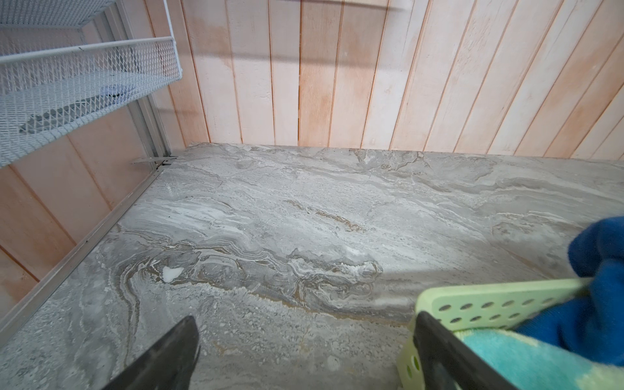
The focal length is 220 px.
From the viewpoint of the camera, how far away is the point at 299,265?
24.4 centimetres

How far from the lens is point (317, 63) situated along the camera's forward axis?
394 millimetres

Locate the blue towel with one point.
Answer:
[600,276]

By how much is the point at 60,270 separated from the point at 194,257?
13.9 centimetres

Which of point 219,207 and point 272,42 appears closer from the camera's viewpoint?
point 219,207

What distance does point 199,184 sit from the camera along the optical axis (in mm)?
351

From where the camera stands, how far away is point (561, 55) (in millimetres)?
395

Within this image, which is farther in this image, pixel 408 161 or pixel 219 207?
pixel 408 161

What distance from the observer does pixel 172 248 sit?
0.831 feet

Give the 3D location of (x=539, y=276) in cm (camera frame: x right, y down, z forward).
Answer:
(26.5, 7.9, 24.7)

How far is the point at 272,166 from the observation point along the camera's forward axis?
400 millimetres

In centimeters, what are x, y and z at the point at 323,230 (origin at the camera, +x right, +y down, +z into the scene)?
(2.2, 3.6, 28.6)

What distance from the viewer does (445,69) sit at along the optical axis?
1.324 ft

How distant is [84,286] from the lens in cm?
21.5

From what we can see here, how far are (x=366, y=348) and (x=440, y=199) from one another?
26.1 cm

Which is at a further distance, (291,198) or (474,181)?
(474,181)

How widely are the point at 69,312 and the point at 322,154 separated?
15.62 inches

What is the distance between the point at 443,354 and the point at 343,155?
39.4cm
